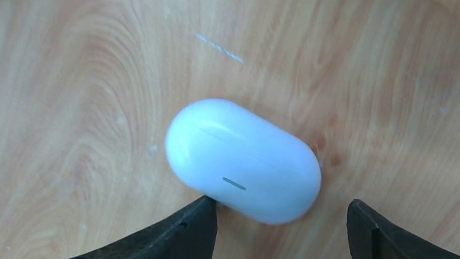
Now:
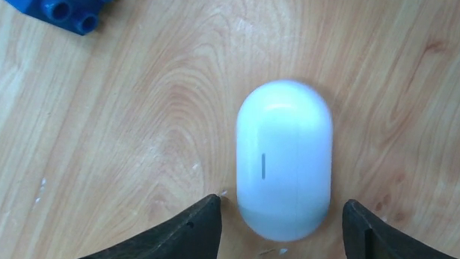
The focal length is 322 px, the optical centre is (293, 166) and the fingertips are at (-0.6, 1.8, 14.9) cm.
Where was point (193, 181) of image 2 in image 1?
[119, 137]
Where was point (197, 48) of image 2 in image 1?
out of view
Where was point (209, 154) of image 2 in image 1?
[134, 108]
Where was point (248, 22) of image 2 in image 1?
out of view
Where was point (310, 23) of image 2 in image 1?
out of view
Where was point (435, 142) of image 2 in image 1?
[364, 83]
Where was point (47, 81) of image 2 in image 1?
out of view
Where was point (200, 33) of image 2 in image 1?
out of view
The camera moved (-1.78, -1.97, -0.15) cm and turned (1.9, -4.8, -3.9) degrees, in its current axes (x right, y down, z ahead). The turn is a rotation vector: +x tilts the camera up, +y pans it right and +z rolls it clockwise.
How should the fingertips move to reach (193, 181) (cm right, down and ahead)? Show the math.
Same point in image 1: (119, 137)
Lens distortion: small
Without the rotation = (119, 137) rotated by (-1.9, 4.8, 3.9) degrees = (155, 138)
Parallax in y = 138 − 181 = -43 px
Pixels from centre = 138 − 166 = -28 px
Depth = (focal length × move down − pixels from centre × move ahead) ÷ parallax = (322 × (-1.97) − (-28) × (-0.15)) ÷ (-43) = (-634.34 − 4.2) ÷ (-43) = -638.54 ÷ (-43) = 14.8 cm
Right of the camera = (x − centre x) × depth ÷ focal length = (193 − 293) × 14.8 ÷ 322 = -4.6 cm
Down from the camera = (y − centre y) × depth ÷ focal length = (181 − 166) × 14.8 ÷ 322 = 0.7 cm
Offset = (right, down, depth) − fingertips = (-4.6, 0.7, 14.8) − (-0.6, 1.8, 14.9) = (-4.0, -1.1, -0.1) cm
Between the fingers? maybe
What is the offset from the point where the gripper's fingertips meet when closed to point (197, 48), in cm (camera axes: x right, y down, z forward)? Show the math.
Same point in image 1: out of view, so can't triangulate
Estimated depth ≈ 14.3 cm
Right of the camera = (x − centre x) × depth ÷ focal length = (197 − 293) × 14.3 ÷ 322 = -4.3 cm
Down from the camera = (y − centre y) × depth ÷ focal length = (48 − 166) × 14.3 ÷ 322 = -5.2 cm
Offset = (right, down, depth) − fingertips = (-4.3, -5.2, 14.3) − (-0.6, 1.8, 14.9) = (-3.7, -7.0, -0.6) cm
Between the fingers? no
